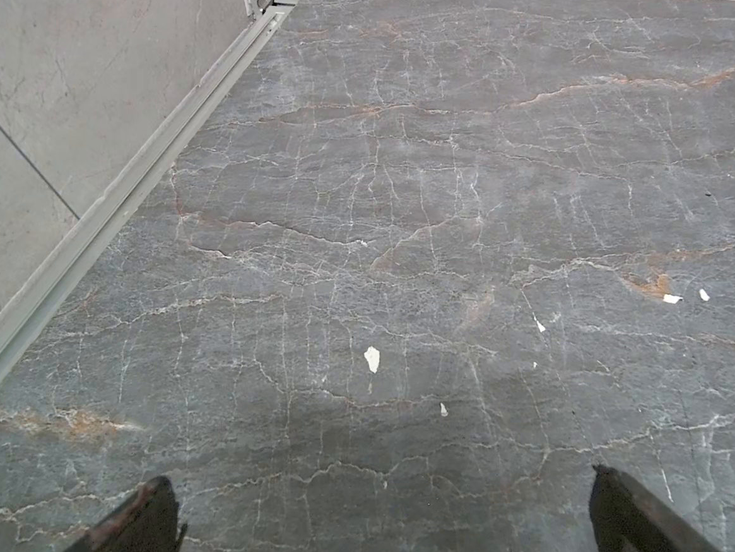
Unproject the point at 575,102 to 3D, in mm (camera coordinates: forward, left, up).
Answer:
(248, -127, 99)

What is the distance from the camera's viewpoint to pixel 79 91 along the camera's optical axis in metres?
0.29

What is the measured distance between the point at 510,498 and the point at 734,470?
0.249 ft

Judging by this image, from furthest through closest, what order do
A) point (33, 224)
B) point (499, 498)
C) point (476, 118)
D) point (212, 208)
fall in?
point (33, 224), point (476, 118), point (212, 208), point (499, 498)

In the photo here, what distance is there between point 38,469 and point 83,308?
0.07 m

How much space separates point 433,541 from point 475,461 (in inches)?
1.08

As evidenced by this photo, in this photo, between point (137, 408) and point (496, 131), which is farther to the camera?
point (496, 131)

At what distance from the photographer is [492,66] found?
0.28 m

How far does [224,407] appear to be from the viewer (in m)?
0.17

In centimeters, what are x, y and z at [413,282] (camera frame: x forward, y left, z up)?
(19.0, -2.1, -0.2)

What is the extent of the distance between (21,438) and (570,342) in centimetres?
21.5

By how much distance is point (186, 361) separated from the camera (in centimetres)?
18.0

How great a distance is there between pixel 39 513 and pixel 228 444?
6.5 centimetres

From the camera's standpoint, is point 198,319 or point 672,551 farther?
point 198,319

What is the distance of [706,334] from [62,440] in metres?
0.25

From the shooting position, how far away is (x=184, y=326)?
189mm

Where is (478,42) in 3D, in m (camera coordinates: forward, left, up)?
(0.294, -0.080, 0.156)

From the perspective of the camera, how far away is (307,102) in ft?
0.89

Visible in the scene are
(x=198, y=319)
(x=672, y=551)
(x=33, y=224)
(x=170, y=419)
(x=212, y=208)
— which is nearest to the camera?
(x=672, y=551)

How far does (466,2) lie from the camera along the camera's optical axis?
32.9 centimetres

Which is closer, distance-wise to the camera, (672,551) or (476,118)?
(672,551)

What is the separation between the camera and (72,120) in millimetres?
284

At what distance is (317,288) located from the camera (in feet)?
0.64
